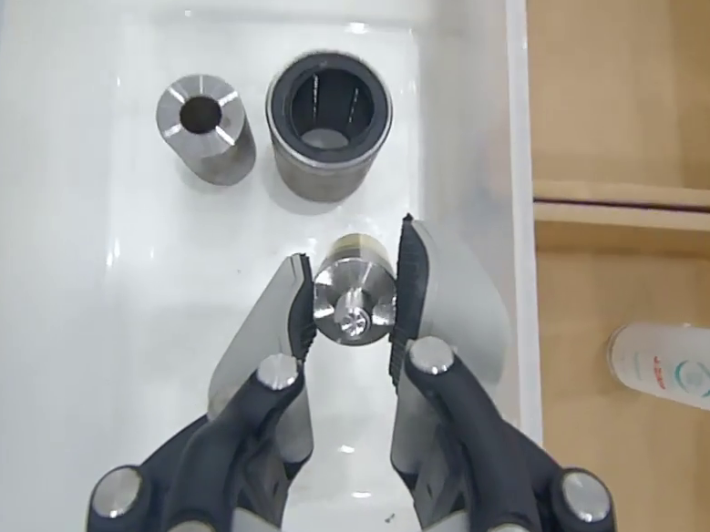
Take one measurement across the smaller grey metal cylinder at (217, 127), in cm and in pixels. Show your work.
Real size ≈ 3.6 cm
Edge pixels: (167, 144), (246, 118)
Apparent size = √((246 − 167)² + (144 − 118)²) = 83 px
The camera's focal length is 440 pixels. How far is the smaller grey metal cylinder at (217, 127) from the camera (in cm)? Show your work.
Depth = focal length × real size ÷ apparent size = 440 × 3.6 ÷ 83 = 19.1 cm
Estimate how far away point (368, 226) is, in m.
0.25
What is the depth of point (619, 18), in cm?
27.5
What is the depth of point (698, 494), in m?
0.26
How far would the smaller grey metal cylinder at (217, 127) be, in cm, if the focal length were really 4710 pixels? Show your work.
Depth = focal length × real size ÷ apparent size = 4710 × 3.6 ÷ 83 = 204.3 cm
